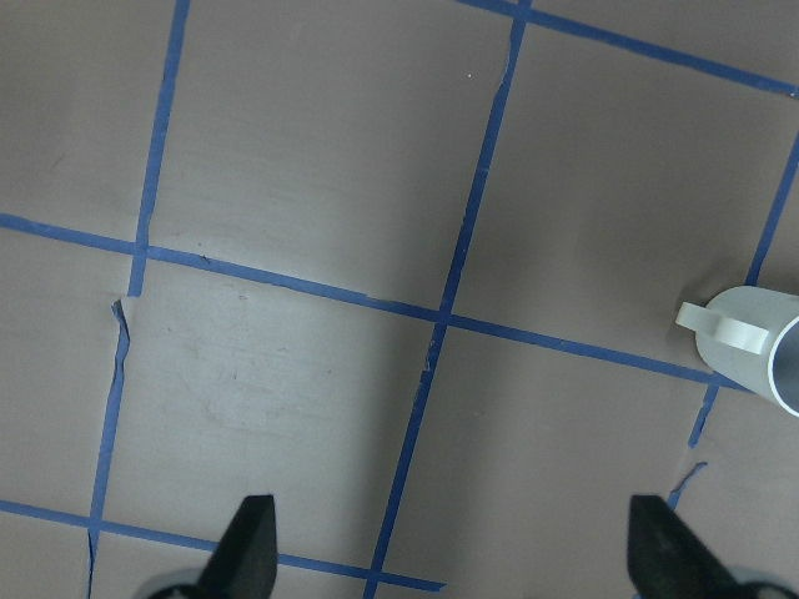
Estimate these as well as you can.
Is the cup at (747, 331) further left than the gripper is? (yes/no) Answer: No
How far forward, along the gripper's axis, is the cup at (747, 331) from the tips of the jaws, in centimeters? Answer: 24.1 cm
